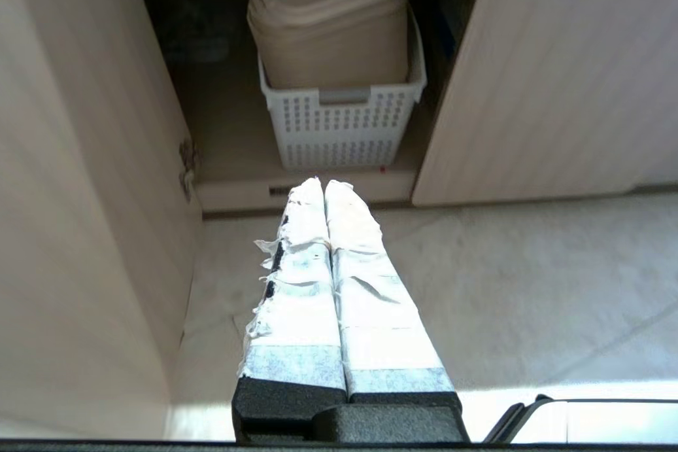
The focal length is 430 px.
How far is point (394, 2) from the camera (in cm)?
59.4
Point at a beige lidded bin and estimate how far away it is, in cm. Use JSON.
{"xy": [327, 31], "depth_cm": 59.6}
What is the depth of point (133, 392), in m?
0.522
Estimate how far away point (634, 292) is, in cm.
74.1
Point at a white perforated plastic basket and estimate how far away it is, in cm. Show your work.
Pixel: (341, 122)
Edge pixels: (270, 117), (419, 97)
Size in pixels = √((419 − 270)² + (117 − 97)²) = 150 px
Real size ≈ 24.3 cm
Depth = focal length × real size / size in pixels = 430 × 24.3 / 150 = 69.7 cm
